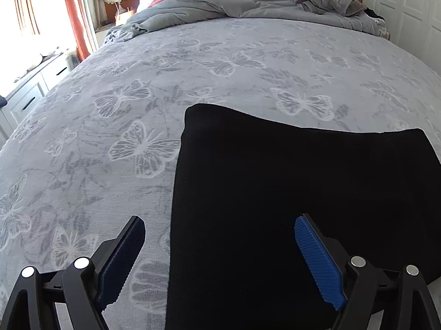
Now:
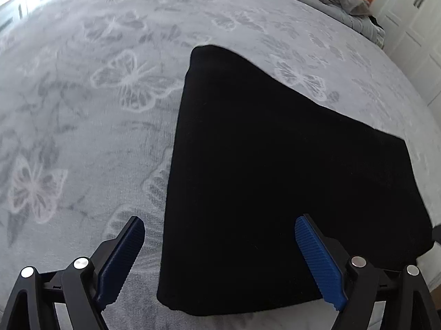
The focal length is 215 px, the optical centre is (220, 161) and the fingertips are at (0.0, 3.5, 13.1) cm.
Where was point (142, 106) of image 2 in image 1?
[154, 171]
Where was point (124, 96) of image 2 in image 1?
[138, 165]
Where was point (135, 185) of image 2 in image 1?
[153, 241]
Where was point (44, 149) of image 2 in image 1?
[77, 219]
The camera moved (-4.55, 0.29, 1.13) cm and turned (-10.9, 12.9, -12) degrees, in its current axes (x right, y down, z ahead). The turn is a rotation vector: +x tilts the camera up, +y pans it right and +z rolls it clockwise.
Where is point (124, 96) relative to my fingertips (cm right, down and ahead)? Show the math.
Match in image 1: (138, 165)
Lens distortion: too large to triangulate
Estimated depth ~ 20.5 cm
Right of the camera ~ -10.3 cm
Down from the camera ~ -7.0 cm
Offset = (right, down, depth) - fingertips = (-10.3, -7.0, 20.5) - (0.0, 3.5, 13.1) = (-10.3, -10.5, 7.4) cm
Would the fingertips close on that exact spot? no
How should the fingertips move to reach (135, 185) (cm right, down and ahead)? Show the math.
Match in image 1: (153, 241)
Lens distortion: large, but it mostly cancels out here
Corrected for the turn = (153, 241) rotated by (10.9, -12.9, 12) degrees = (87, 182)
Disparity in x = 87 - 135 = -48 px
Pixels from centre = 87 - 220 = -133 px
Depth = (focal length * move right - pixels from centre * move ahead) / disparity = (215 * (-4.55) - (-133) * 1.13) / (-48) = (-978.25 - (-150.29)) / (-48) = -827.96 / (-48) = 17.2 cm
Right of the camera ~ -7.3 cm
Down from the camera ~ 2.0 cm
Offset = (right, down, depth) - fingertips = (-7.3, 2.0, 17.2) - (0.0, 3.5, 13.1) = (-7.3, -1.5, 4.1) cm
Would the fingertips close on that exact spot? no
